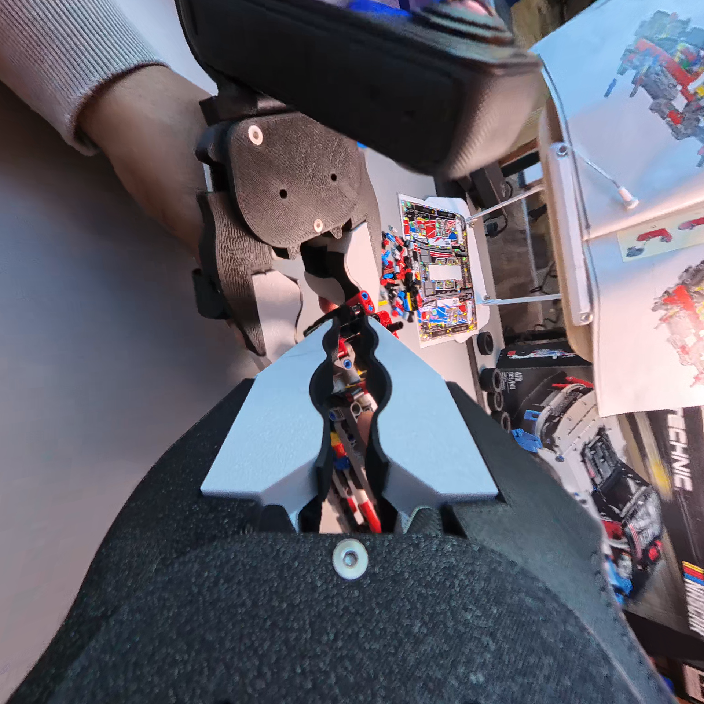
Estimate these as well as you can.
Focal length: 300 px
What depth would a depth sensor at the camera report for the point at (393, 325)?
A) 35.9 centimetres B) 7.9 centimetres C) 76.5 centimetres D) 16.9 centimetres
D)
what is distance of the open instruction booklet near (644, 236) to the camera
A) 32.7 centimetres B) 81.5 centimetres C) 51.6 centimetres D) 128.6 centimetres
A)
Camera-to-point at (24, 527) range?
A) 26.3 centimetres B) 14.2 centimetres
B)
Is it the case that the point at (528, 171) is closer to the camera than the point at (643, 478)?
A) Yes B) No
B)
